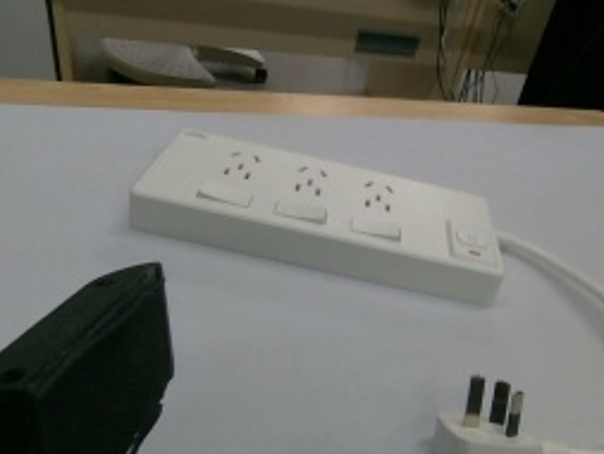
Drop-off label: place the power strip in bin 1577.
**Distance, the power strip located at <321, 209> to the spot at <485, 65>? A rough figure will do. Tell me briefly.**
My estimate is 165 centimeters.

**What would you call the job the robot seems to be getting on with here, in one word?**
Plugging

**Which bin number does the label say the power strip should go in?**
Bin 1577

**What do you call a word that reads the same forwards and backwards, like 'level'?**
A palindrome

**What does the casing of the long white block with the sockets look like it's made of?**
It looks like it's made of hard white plastic.

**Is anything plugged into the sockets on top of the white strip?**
No, they're all empty.

